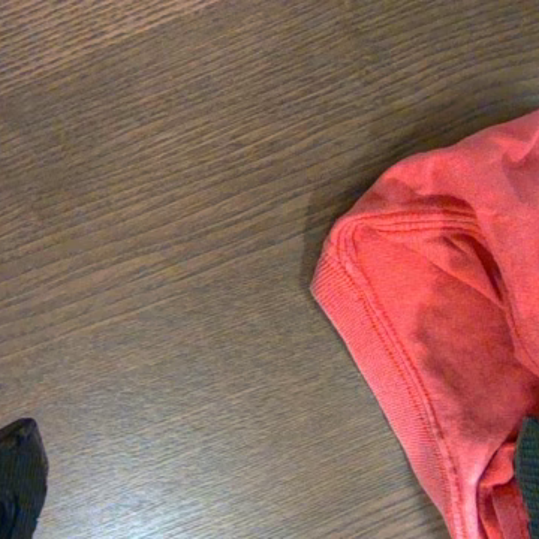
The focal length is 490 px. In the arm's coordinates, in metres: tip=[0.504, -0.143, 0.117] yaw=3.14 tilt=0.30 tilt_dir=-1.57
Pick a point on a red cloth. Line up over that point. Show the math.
Red cloth: pixel (538, 283)
Where the gripper would land: (282, 305)
Error right in the picture ~ 0.099 m
Error up in the picture ~ 0.015 m
Picture right, in the arm's axes = (cos(yaw), sin(yaw)) = (cos(3.14), sin(3.14)) = (-1.000, 0.002)
Picture up, in the arm's axes = (-sin(yaw), cos(yaw)) = (-0.002, -1.000)
Move = error right * picture right + error up * picture up = 0.099 * (-1.000, 0.002) + 0.015 * (-0.002, -1.000) = (-0.099, -0.015) m
Target = tip + move = (0.504, -0.143) + (-0.099, -0.015) = (0.405, -0.158) m
Length of the move = sqrt((-0.099)**2 + (-0.015)**2) = 0.100 m
Lined up already (within 0.02 m)? 0.100 >= 0.02, so no
